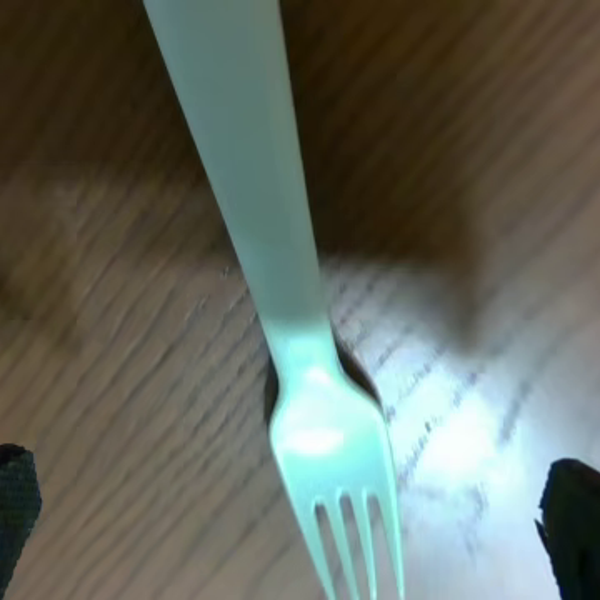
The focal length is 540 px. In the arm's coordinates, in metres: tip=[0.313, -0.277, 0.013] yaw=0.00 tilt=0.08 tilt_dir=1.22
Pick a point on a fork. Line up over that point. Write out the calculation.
Fork: at (217, 34)
Going straight down, the gripper lands at: (282, 427)
Gap right in the image ≈ -0.011 m
Gap up in the image ≈ 0.075 m
Image right, in the arm's axes = (cos(yaw), sin(yaw)) = (cos(0.00), sin(0.00)) = (1.000, 0.000)
Image up, in the arm's axes = (-sin(yaw), cos(yaw)) = (0.000, 1.000)
Move = gap right × image right + gap up × image up = -0.011 × (1.000, 0.000) + 0.075 × (0.000, 1.000) = (-0.011, 0.075) m
Goal = tip + move = (0.313, -0.277) + (-0.011, 0.075) = (0.302, -0.202) m
Distance to move = √((-0.011)² + 0.075²) = 0.076 m
Lined up before the move (within 0.02 m)? 0.076 ≥ 0.02, so no
